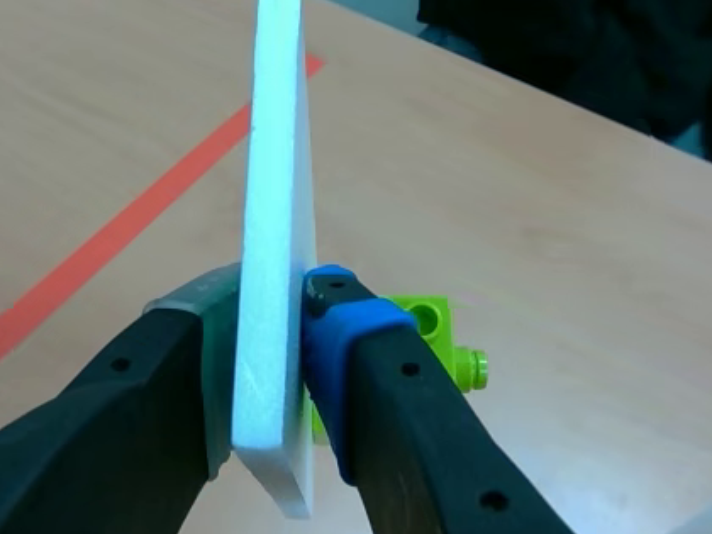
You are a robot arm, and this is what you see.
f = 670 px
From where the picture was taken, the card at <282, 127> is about 10.8 centimeters away.
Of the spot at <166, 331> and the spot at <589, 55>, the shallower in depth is the spot at <166, 331>.
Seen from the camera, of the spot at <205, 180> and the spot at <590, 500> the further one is the spot at <205, 180>.
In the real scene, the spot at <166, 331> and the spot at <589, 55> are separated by 72.8 centimeters, point to point.
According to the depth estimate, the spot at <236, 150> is 46.9 centimeters from the camera.
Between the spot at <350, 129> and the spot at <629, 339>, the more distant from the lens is the spot at <350, 129>.
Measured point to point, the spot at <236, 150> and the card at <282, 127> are 37.3 centimeters apart.
